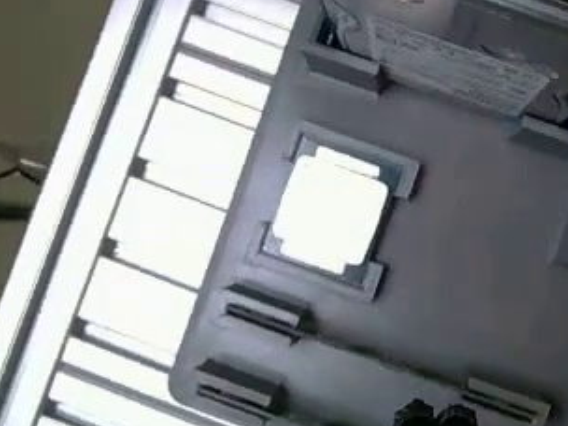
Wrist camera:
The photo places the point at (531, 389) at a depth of 310mm.
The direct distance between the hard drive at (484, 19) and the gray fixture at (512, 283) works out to 153mm.
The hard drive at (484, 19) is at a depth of 193mm.
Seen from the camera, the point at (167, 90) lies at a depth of 354mm.
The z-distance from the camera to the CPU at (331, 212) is 315mm.
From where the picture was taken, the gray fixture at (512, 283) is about 314mm away.
